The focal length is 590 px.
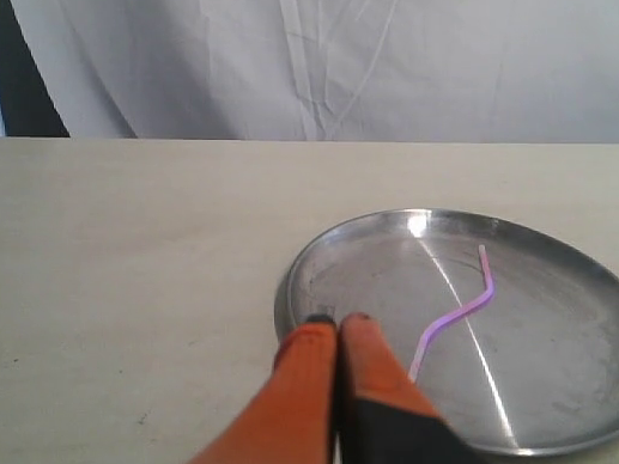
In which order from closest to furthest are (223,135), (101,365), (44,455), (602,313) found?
(44,455) < (101,365) < (602,313) < (223,135)

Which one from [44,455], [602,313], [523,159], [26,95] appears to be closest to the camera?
[44,455]

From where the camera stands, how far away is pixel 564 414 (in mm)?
358

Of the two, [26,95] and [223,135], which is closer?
[223,135]

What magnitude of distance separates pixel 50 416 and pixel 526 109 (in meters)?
0.728

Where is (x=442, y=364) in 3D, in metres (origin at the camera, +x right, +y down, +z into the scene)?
(0.087, 0.087, 0.389)

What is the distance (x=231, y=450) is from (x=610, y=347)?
0.406m

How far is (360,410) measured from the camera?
0.082 m

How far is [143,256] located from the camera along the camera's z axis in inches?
19.01

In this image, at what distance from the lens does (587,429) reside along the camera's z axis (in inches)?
13.61

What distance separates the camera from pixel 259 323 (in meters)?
0.421

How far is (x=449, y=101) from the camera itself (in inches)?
32.61

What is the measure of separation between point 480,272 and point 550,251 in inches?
2.64

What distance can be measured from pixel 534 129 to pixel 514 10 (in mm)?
182

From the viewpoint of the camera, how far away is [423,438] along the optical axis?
7.5 centimetres

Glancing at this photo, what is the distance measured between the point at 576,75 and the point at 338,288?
22.48 inches

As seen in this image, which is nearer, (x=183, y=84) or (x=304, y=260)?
(x=304, y=260)

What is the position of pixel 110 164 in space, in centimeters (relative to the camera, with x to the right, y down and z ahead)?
(-20.6, -7.1, 62.0)

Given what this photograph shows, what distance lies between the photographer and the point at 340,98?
0.819 metres

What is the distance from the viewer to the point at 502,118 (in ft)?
2.773

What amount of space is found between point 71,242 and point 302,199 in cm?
20.8

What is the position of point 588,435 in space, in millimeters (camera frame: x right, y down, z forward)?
(160, 117, 341)

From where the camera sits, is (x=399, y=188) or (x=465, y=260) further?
(x=399, y=188)
